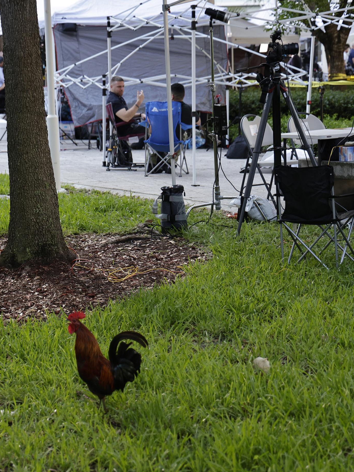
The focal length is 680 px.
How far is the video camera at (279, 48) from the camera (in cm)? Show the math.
Endpoints: (278, 30), (278, 62)
Real size: about 27.1 cm
Size in the image = 62 - 30 = 32 px
Distance = focal length * real size / size in the image = 680 * 27.1 / 32 = 575.9 cm
